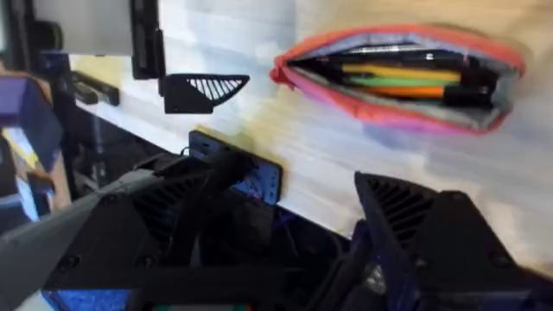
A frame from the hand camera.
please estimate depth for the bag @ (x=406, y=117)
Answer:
270 millimeters
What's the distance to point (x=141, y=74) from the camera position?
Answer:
321 millimeters
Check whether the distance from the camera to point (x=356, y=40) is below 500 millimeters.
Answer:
yes
